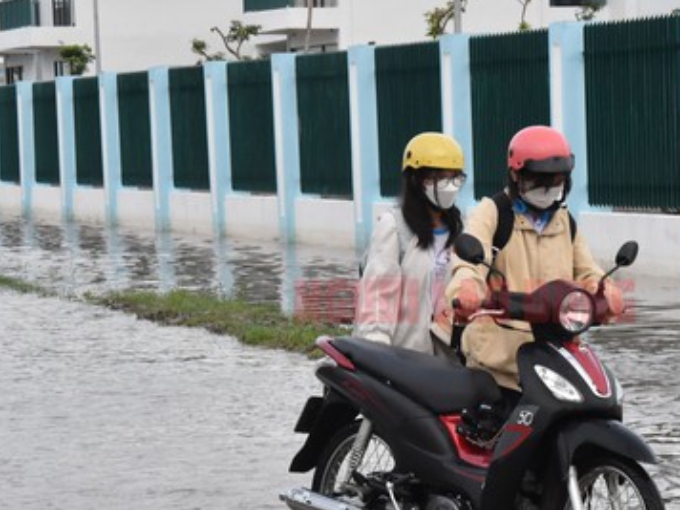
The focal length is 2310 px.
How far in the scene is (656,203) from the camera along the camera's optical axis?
20612 mm

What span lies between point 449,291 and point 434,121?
18101 millimetres

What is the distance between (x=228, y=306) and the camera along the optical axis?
59.7 feet

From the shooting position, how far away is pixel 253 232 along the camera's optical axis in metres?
31.2

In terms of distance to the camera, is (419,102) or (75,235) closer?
(419,102)

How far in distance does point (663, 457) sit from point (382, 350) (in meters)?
2.39

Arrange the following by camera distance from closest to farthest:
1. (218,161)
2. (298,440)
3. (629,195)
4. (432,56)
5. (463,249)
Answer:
(463,249), (298,440), (629,195), (432,56), (218,161)

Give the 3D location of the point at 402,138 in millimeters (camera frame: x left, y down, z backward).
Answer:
(-715, -1341, -26645)

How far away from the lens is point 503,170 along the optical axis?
23.8 meters

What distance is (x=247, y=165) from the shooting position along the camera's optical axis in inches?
1252

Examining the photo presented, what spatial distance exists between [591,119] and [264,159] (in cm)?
992

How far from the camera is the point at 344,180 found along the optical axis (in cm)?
2844

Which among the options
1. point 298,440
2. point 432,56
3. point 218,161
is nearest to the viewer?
point 298,440

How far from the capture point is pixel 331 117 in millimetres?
28936

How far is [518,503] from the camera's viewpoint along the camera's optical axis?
7.84 m

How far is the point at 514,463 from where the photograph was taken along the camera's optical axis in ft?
24.6

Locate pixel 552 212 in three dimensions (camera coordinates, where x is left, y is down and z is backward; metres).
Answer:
(-0.74, -0.15, -8.02)

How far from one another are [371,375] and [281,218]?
21950 millimetres

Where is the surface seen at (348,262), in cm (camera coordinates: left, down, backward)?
(-9, 8, -2471)

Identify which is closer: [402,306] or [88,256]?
[402,306]

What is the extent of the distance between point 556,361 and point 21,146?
36143 millimetres

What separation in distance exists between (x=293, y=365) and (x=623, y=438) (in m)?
7.10

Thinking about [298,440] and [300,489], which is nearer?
[300,489]
